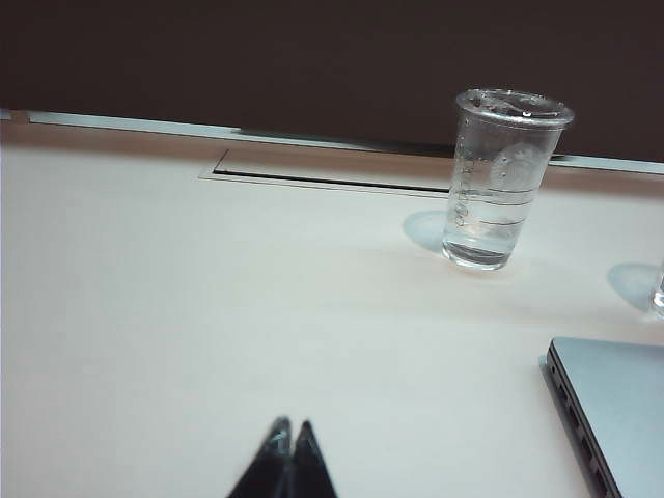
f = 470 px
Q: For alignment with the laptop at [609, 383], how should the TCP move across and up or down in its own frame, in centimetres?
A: Go 17.9 cm right and 14.2 cm down.
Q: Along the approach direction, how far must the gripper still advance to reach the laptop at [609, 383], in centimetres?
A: Roughly 16.1 cm ahead of the tips.
